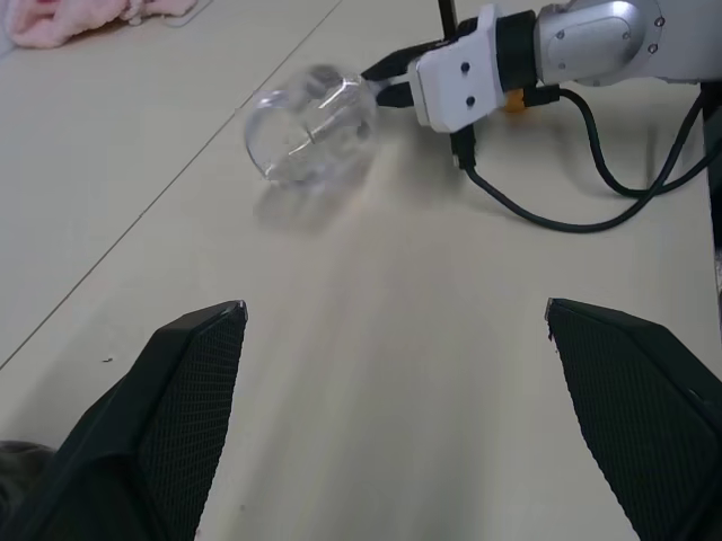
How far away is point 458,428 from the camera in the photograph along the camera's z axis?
0.220 m

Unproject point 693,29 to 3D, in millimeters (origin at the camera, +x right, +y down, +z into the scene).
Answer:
(172, -128, 228)

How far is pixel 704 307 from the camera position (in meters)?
0.242

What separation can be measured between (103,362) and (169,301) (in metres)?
0.052

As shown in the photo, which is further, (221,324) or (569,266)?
(569,266)

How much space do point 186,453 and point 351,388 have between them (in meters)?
0.173

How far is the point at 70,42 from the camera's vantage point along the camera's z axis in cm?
56.0

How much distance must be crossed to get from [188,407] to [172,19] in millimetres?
641

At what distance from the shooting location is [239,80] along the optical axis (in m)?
0.452

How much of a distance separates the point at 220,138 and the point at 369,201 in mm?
161

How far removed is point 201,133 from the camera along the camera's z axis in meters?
0.397

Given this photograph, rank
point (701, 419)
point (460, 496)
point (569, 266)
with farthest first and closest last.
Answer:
point (569, 266) → point (460, 496) → point (701, 419)

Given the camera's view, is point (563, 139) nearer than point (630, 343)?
No

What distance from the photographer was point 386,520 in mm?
199

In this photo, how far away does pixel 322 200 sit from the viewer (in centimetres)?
32.9

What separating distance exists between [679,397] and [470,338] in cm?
18.7

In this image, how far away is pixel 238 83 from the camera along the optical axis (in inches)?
17.59

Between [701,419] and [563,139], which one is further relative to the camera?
[563,139]

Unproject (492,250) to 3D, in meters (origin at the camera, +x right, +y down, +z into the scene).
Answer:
(0.083, -0.015, 0.281)

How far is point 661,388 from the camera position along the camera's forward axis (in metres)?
0.067

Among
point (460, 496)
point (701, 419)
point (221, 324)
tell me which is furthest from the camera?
point (460, 496)

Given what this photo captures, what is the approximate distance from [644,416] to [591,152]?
28.0cm

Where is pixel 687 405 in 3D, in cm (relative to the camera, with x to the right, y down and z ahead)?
(4.6, 1.8, 6.2)
